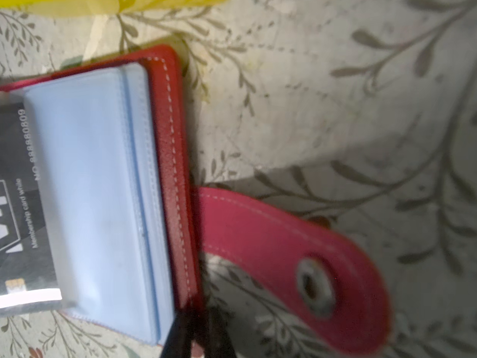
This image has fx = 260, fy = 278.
Compared with the jaws, is the red card holder at (x=248, y=233) on the left or the right?
A) left
B) right
B
